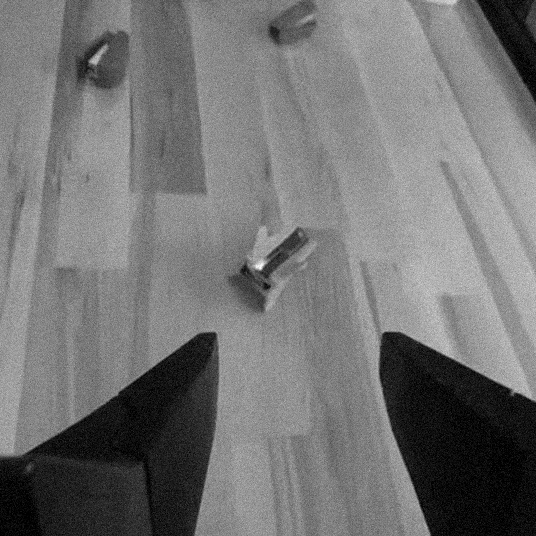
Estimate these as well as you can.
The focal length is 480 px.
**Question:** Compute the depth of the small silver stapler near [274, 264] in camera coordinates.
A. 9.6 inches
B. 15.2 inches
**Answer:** A.

